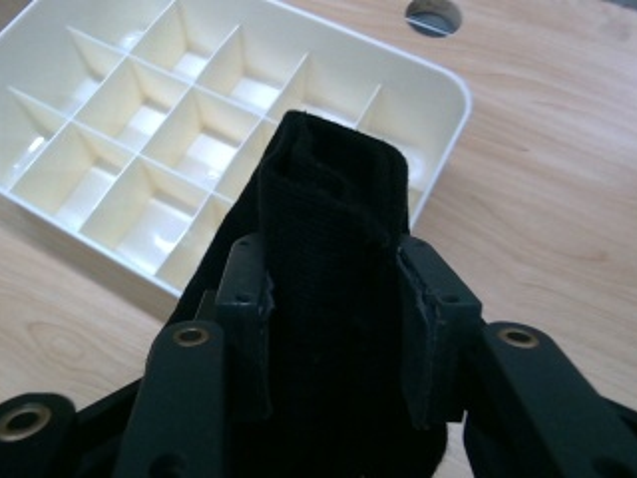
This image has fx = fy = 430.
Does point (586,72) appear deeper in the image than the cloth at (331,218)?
yep
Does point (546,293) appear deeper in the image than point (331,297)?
yep
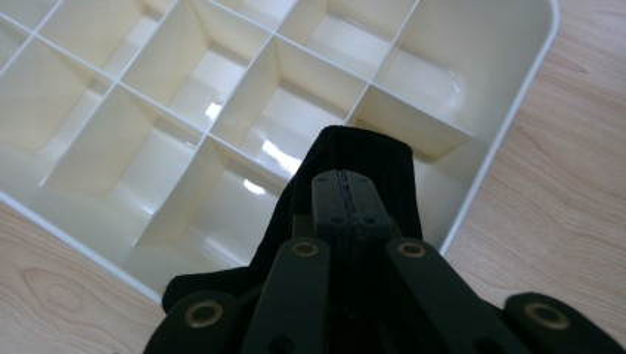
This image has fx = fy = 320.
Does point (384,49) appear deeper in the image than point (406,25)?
yep
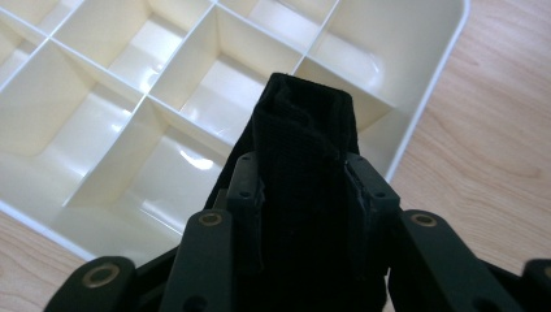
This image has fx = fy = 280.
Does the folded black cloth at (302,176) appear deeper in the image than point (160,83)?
nope
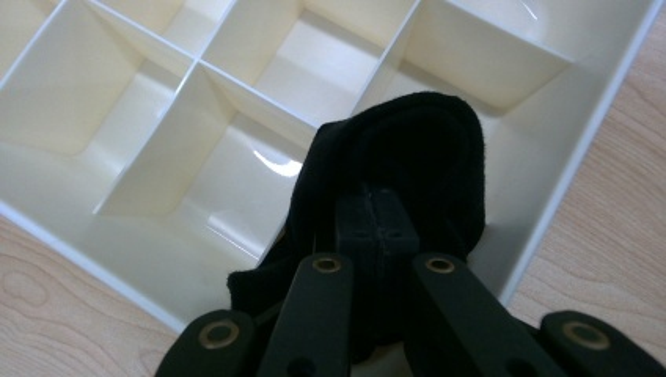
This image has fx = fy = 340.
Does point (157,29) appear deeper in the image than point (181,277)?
yep
